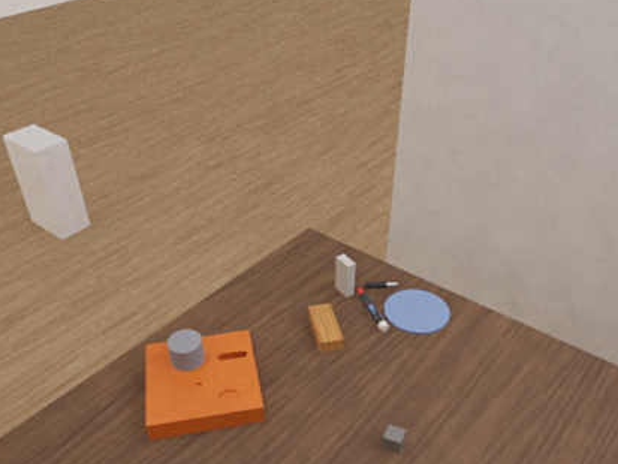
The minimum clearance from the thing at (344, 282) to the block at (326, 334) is 45 millimeters.
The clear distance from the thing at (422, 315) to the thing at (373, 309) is 9 millimeters.
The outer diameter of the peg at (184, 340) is 45 millimeters.
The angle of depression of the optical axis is 34°.
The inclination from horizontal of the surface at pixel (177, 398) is 0°.
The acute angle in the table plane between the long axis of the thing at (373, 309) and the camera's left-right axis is 71°.
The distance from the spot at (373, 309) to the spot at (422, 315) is 75 millimeters.
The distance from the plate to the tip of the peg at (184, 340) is 34 millimeters.
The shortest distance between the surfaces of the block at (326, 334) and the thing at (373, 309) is 54 millimeters.
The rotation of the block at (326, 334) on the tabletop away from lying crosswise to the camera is 78°.
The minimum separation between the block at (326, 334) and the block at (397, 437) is 157 millimeters.
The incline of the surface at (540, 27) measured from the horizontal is 90°.
